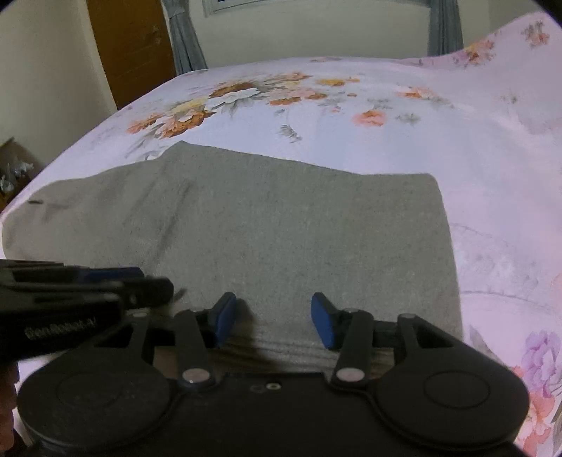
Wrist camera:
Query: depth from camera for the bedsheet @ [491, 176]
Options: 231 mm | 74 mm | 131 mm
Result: 231 mm
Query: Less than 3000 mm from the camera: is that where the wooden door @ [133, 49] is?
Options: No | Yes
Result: Yes
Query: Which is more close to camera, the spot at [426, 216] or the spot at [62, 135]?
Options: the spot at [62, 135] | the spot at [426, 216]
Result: the spot at [426, 216]
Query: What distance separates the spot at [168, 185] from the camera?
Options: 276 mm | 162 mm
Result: 276 mm
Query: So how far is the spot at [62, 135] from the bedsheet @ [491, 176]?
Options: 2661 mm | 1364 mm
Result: 2661 mm
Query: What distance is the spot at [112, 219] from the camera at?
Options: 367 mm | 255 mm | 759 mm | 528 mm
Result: 255 mm
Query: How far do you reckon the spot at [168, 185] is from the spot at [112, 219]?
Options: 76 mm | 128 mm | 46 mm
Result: 76 mm
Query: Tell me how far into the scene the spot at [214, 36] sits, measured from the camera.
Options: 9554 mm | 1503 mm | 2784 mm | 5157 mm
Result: 1503 mm
